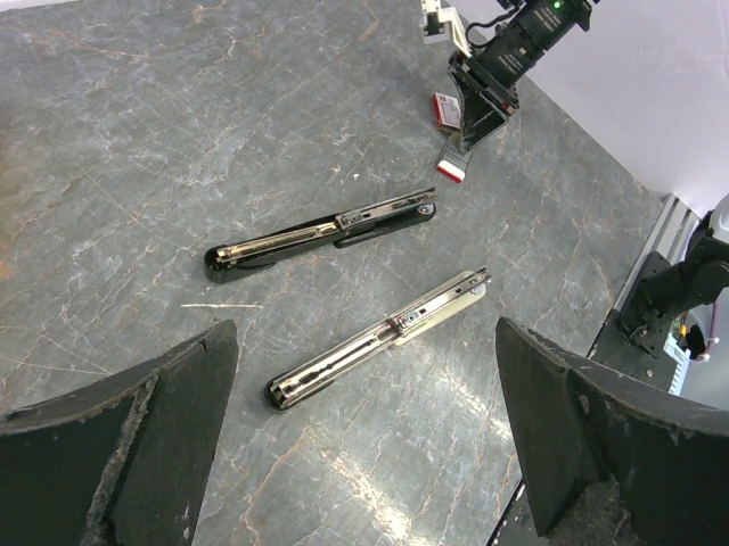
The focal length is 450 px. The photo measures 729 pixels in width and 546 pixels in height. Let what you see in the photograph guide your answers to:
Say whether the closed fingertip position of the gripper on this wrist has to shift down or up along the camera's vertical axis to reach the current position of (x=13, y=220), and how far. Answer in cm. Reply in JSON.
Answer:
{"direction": "up", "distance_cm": 6.4}

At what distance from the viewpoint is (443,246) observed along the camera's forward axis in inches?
21.15

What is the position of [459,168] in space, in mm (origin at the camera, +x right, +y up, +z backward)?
(119, 143, -605)

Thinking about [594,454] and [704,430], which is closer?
[704,430]

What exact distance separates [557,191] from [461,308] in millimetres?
314

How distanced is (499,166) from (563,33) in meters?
0.20

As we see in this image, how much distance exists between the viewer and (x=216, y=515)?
32.2cm

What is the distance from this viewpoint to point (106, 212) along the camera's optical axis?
0.40m

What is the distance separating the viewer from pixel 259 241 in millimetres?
414

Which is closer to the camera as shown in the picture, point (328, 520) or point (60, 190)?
point (328, 520)

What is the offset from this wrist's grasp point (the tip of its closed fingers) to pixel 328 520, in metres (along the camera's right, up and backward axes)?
(-0.031, -0.174, -0.199)

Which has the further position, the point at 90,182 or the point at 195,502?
the point at 90,182

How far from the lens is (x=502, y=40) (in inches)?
20.45

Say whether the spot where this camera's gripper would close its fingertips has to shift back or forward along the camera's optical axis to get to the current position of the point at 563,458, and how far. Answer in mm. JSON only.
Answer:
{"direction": "back", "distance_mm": 52}

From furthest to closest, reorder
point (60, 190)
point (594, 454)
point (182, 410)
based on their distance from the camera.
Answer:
point (60, 190), point (182, 410), point (594, 454)

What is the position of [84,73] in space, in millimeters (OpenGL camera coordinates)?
(-296, 208, -457)

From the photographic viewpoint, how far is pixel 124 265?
381 millimetres

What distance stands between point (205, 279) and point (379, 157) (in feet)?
0.91

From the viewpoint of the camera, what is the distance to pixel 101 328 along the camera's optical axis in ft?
1.15

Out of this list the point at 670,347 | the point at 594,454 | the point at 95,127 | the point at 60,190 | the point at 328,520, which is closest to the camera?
the point at 594,454

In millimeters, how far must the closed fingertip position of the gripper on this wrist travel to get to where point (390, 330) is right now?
282

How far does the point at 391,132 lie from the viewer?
60.0cm

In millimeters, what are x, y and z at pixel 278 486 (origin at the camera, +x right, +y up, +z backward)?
(-73, -166, -347)

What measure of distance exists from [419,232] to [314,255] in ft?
0.46

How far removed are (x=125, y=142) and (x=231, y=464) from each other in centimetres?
32.2

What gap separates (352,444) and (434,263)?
22.7 centimetres

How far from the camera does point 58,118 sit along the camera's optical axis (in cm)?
42.1
